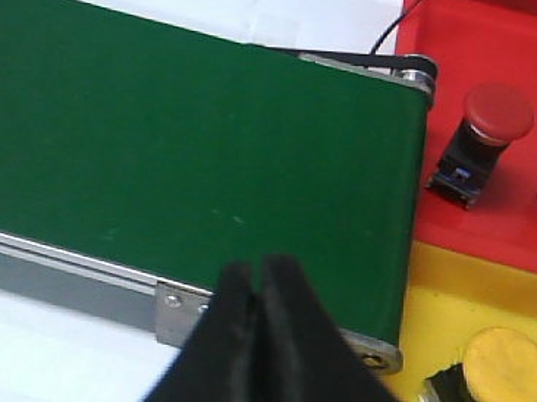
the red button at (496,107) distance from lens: 0.389 m
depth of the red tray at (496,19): 0.540 m
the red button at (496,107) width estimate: 0.036 m
